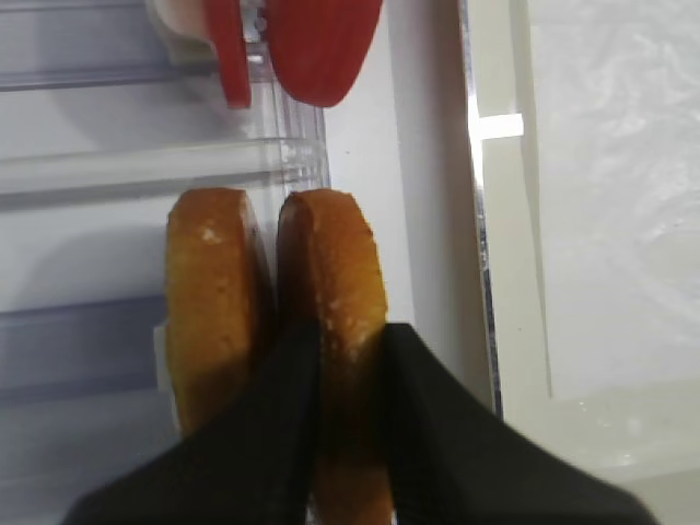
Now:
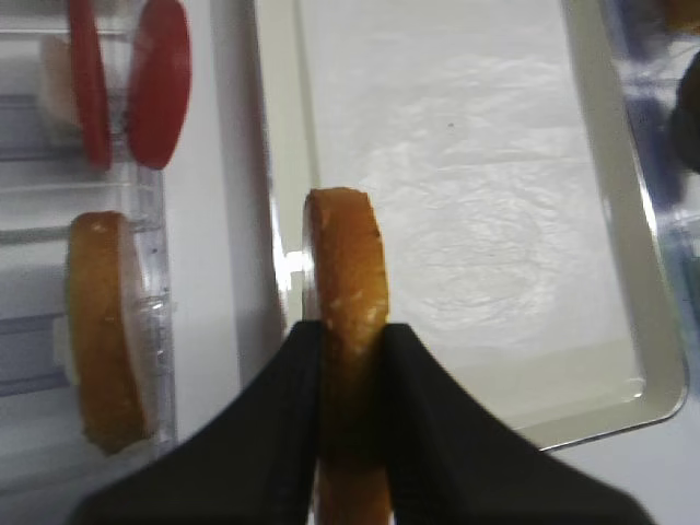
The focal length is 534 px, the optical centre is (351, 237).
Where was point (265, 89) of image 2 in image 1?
out of view
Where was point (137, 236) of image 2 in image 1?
[285, 188]
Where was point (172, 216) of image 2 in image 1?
[327, 162]
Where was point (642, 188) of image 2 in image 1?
out of view
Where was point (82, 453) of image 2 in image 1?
hidden
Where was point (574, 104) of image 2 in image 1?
out of view
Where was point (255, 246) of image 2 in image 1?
[435, 205]
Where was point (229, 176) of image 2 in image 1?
[402, 103]
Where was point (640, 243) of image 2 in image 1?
out of view
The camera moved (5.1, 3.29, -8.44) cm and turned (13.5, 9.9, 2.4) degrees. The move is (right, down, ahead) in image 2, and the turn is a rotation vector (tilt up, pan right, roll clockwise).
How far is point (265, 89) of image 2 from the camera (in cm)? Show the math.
In image 1: out of view, so can't triangulate
Depth ≈ 31.1 cm
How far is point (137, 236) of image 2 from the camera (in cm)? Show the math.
In image 1: (285, 188)
Lens distortion: small
Corrected for the turn = (285, 188) rotated by (-13.5, -9.9, -2.4) degrees = (188, 320)
Disparity in y = 320 − 236 = 84 px
Pixels from centre = 320 − 237 = 83 px
Depth = (focal length × move down − pixels from centre × move ahead) / disparity = (534 × 3.29 − 83 × (-8.44)) / 84 = (1756.86 − (-700.52)) / 84 = 2457.38 / 84 = 29.3 cm
